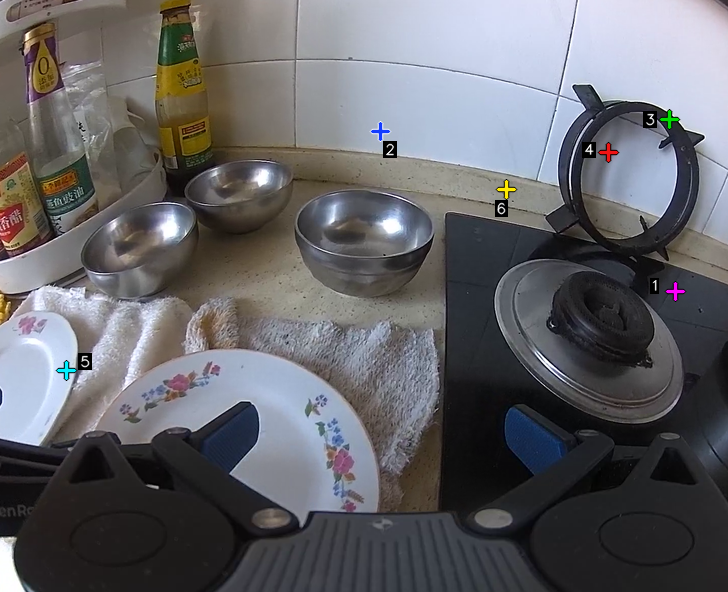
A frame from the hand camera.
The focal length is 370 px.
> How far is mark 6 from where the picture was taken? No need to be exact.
It's about 45 cm away.
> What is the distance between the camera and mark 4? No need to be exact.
Depth: 40 cm.
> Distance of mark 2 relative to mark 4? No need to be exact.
Around 30 cm, point to point.
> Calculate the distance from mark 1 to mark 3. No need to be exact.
~21 cm
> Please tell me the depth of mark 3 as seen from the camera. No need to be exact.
The depth is 30 cm.
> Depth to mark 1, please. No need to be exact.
Roughly 35 cm from the viewpoint.
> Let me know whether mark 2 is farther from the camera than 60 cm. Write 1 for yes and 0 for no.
0
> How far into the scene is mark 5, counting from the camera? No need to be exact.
Roughly 22 cm from the viewpoint.
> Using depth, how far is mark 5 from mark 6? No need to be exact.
I'd say 51 cm.
